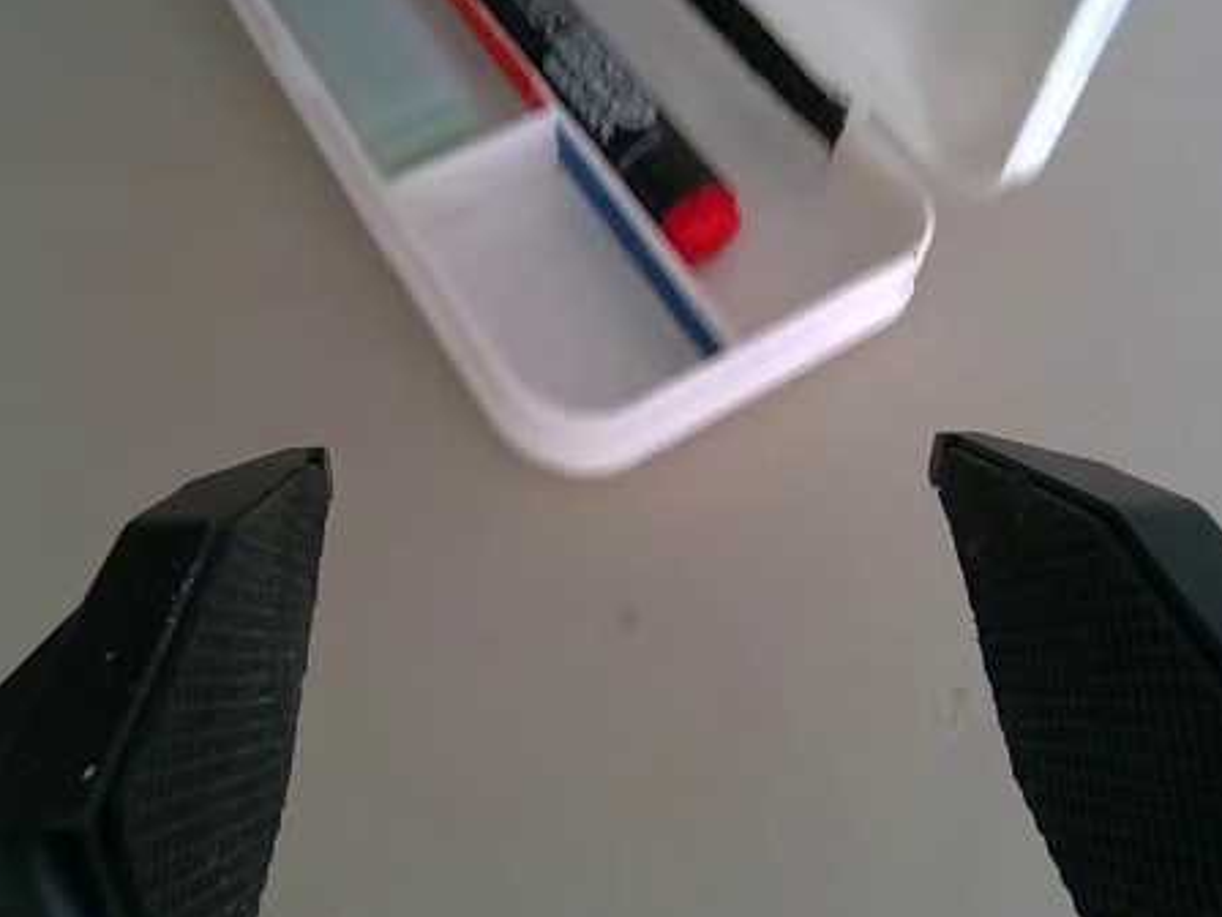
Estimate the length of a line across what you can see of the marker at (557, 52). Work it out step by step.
Physical size ≈ 1.4 cm
Opposite edges: (538, 68), (592, 25)
Size in the image = √((592 - 538)² + (68 - 25)²) = 69 px
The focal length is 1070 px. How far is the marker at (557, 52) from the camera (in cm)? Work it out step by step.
Distance from the camera = focal length × physical size / size in the image = 1070 × 1.4 / 69 = 21.7 cm
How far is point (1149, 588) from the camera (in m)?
0.069
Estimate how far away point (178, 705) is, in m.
0.066
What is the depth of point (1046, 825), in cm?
8.2
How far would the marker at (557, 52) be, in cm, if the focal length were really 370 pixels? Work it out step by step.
Distance from the camera = focal length × physical size / size in the image = 370 × 1.4 / 69 = 7.5 cm
